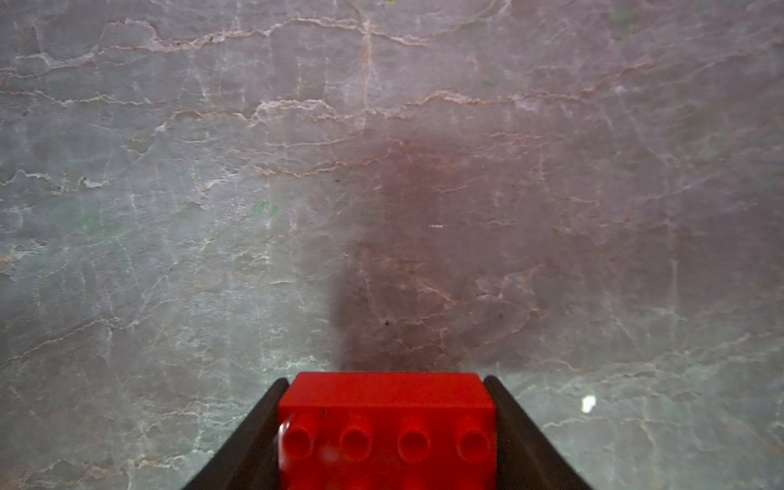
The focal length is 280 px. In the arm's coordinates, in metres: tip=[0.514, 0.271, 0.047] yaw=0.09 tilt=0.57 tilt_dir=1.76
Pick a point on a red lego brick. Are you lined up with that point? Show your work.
Red lego brick: at (374, 431)
Where the gripper would land: (388, 396)
Error right in the picture ≈ -0.002 m
Error up in the picture ≈ 0.001 m
Picture right, in the arm's axes = (cos(yaw), sin(yaw)) = (cos(0.09), sin(0.09)) = (0.996, 0.090)
Picture up, in the arm's axes = (-sin(yaw), cos(yaw)) = (-0.090, 0.996)
Move = error right × picture right + error up × picture up = -0.002 × (0.996, 0.090) + 0.001 × (-0.090, 0.996) = (-0.002, 0.001) m
Goal = tip + move = (0.514, 0.271) + (-0.002, 0.001) = (0.512, 0.272) m
Length of the move = √((-0.002)² + 0.001²) = 0.002 m
Lined up (within 0.02 m)? 0.002 < 0.02, so yes
